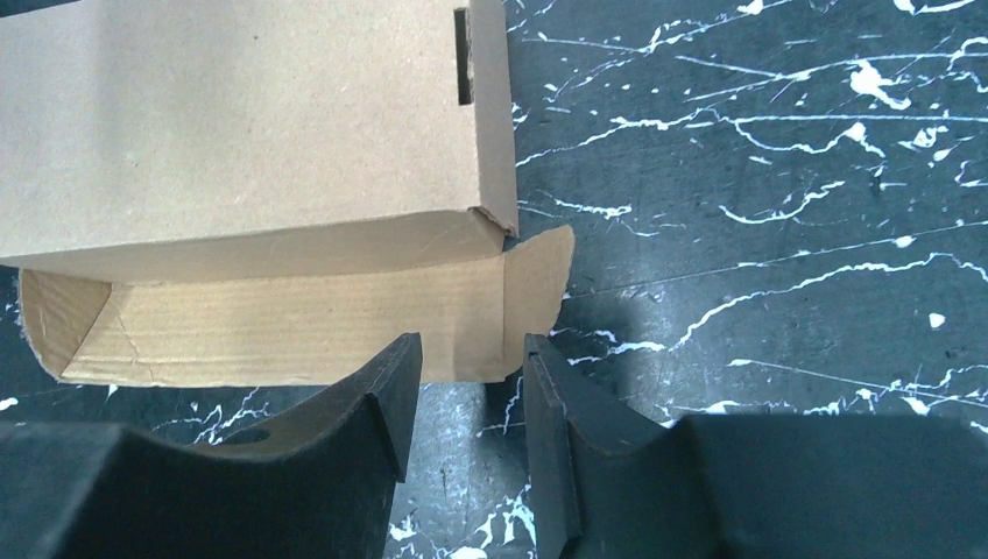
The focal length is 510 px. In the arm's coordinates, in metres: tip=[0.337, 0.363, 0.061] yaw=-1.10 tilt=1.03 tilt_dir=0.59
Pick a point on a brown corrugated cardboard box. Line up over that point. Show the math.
Brown corrugated cardboard box: pixel (259, 146)
Where the gripper would land: (490, 347)
Error right in the image ≈ -0.063 m
Error up in the image ≈ 0.060 m
Image right, in the arm's axes = (cos(yaw), sin(yaw)) = (cos(-1.10), sin(-1.10)) = (0.454, -0.891)
Image up, in the arm's axes = (-sin(yaw), cos(yaw)) = (0.891, 0.454)
Move = error right × image right + error up × image up = -0.063 × (0.454, -0.891) + 0.060 × (0.891, 0.454) = (0.025, 0.083) m
Target = tip + move = (0.337, 0.363) + (0.025, 0.083) = (0.362, 0.446) m
Length of the move = √(0.025² + 0.083²) = 0.087 m
Lined up to begin with (within 0.02 m)? 0.087 ≥ 0.02, so no
